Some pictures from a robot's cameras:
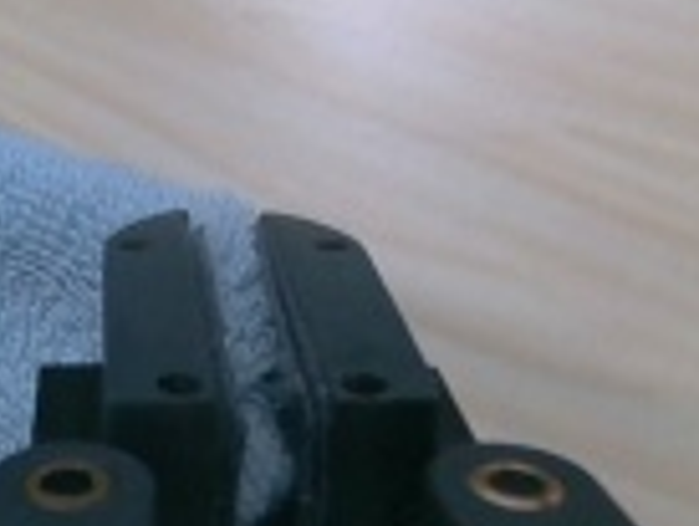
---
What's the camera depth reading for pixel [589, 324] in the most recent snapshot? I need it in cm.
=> approx. 24.3 cm
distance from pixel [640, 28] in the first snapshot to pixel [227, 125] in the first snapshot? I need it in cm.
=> approx. 10.9 cm
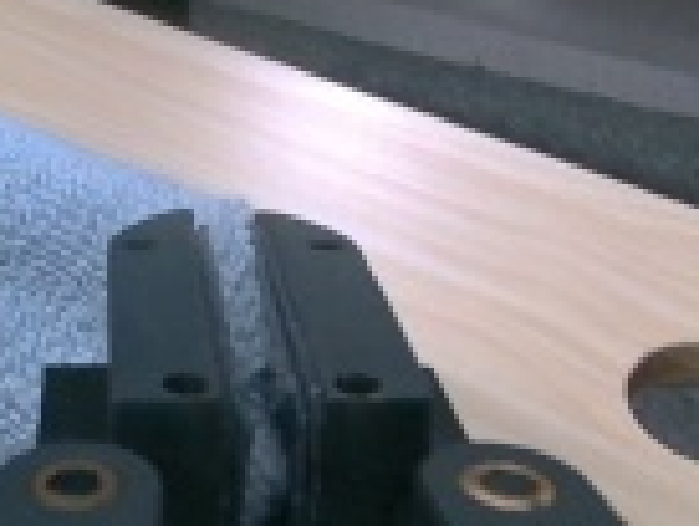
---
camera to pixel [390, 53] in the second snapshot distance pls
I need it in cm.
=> approx. 178.0 cm
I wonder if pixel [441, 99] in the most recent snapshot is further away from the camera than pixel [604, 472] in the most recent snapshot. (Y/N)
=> Y
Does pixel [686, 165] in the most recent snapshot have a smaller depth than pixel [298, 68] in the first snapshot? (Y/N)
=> N
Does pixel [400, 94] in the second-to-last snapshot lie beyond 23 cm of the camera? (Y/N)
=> Y
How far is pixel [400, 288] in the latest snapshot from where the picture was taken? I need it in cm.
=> approx. 40.4 cm
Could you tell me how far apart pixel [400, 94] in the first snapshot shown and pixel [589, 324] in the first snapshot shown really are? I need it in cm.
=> approx. 8.4 cm
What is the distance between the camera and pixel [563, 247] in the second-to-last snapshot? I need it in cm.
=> approx. 25.7 cm
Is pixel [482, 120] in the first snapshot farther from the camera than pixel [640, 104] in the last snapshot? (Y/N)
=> N
